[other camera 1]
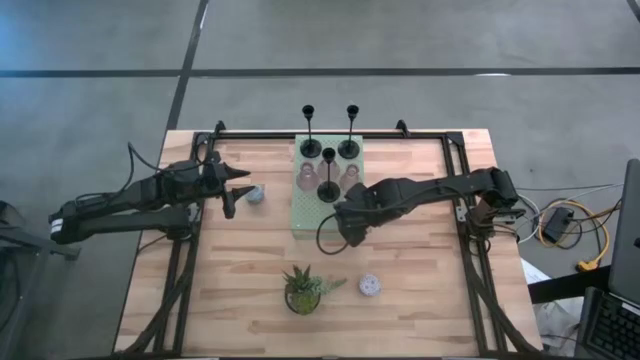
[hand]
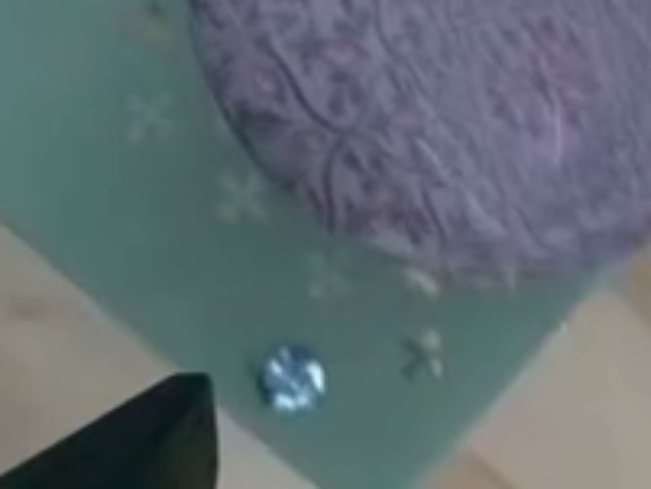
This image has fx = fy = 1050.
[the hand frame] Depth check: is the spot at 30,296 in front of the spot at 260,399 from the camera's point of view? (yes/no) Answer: no
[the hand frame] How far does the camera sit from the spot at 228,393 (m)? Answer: 0.143 metres
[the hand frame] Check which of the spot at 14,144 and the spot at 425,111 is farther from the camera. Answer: the spot at 14,144
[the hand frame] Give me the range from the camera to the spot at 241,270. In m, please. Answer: 0.141 metres
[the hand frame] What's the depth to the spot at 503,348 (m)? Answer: 0.141 metres
